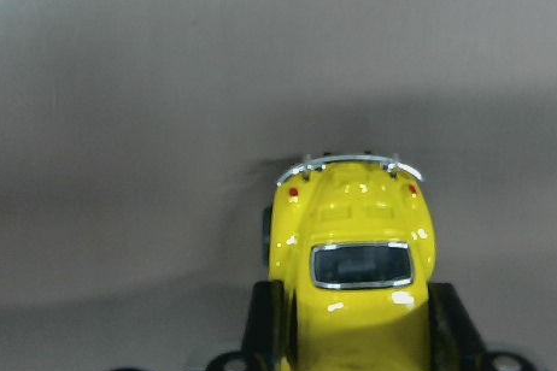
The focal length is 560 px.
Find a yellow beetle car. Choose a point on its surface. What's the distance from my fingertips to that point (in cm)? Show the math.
Where the fingertips would meet: pixel (351, 316), depth ≈ 16.0 cm
Yellow beetle car: pixel (349, 228), depth ≈ 14.5 cm
Ahead = object depth − fingertip depth = 14.5 − 16.0 = -1.5 cm
Right of the fingertips ≈ -0.2 cm
Down from the fingertips ≈ -2.9 cm
Total distance = √(ahead² + right² + down²) = √((-1.5)² + (-0.2)² + (-2.9)²) = 3.3 cm
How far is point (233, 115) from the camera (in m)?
0.166
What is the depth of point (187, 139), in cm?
16.6
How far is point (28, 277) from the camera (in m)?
0.170
